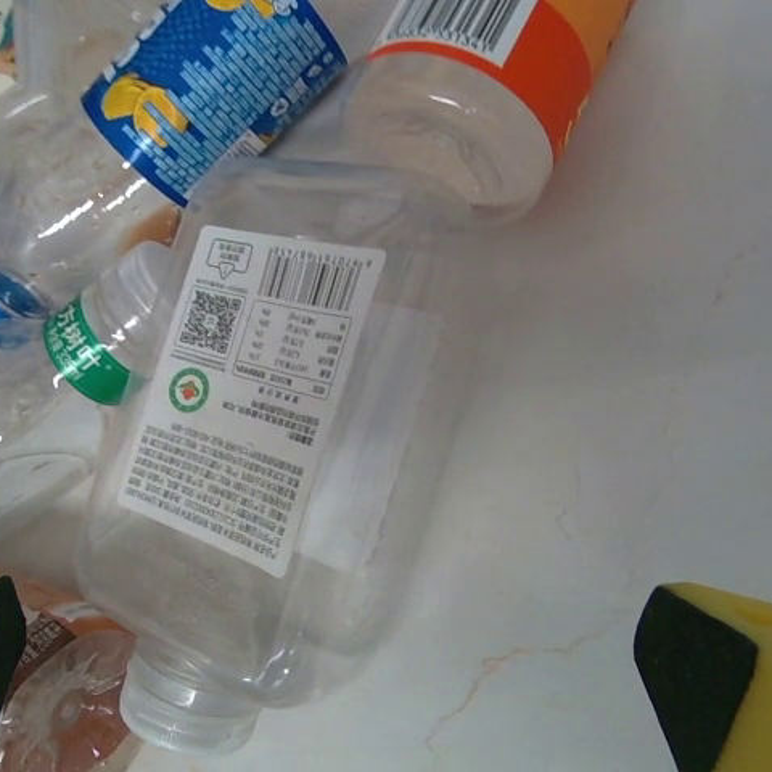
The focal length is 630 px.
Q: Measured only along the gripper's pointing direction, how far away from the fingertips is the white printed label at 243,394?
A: 8.0 centimeters.
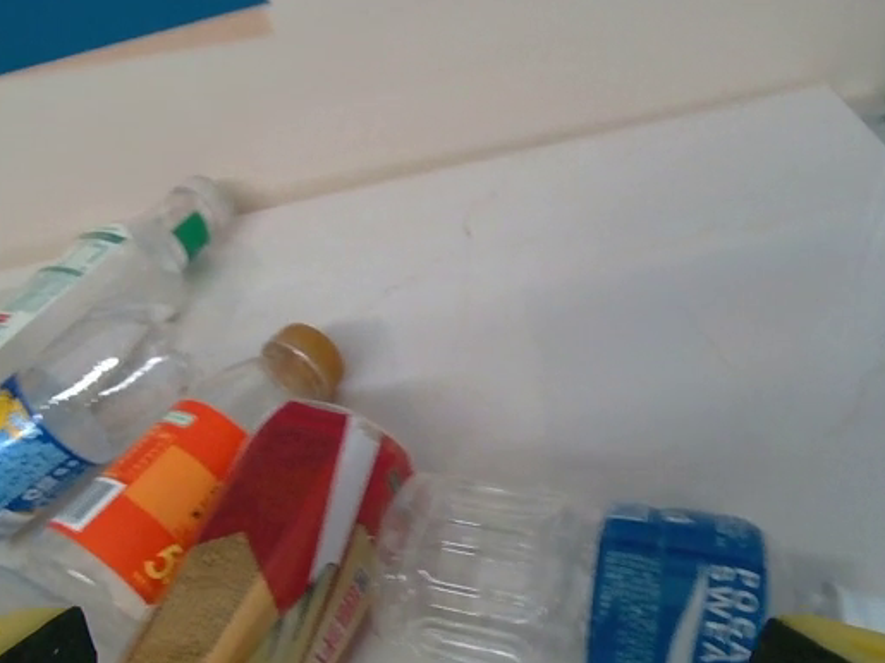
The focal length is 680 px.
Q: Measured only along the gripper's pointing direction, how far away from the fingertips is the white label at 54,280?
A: 28.5 centimeters.
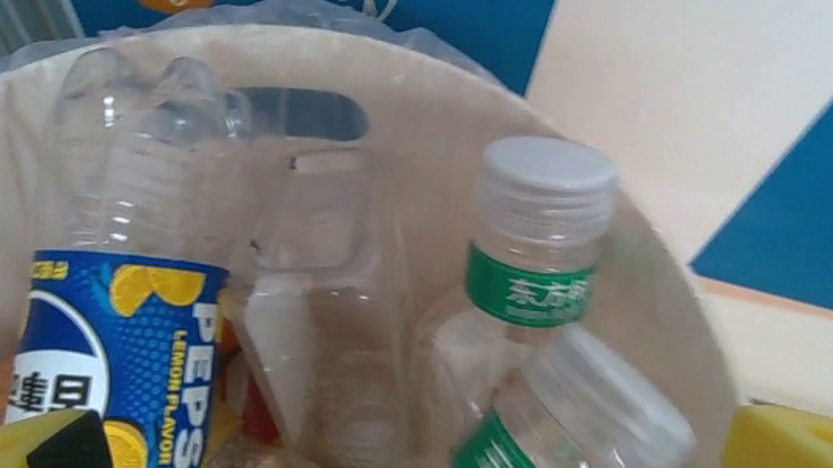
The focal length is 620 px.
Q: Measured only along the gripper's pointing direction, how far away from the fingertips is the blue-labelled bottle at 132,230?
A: 8.8 centimeters.
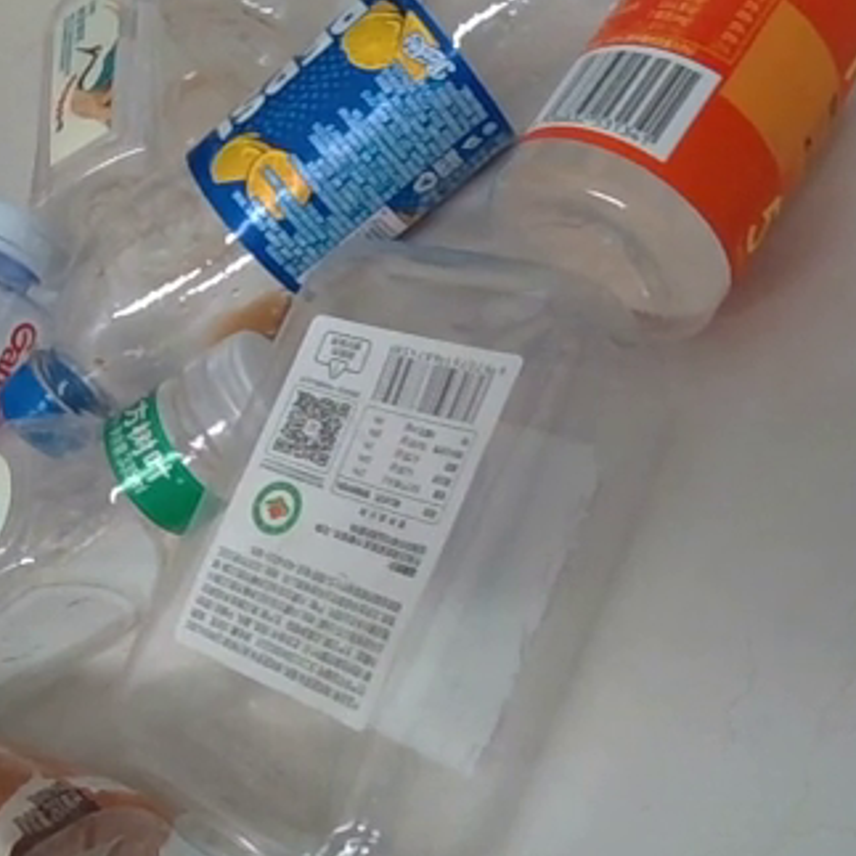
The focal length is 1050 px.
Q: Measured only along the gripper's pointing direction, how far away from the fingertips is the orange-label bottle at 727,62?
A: 16.0 centimeters.
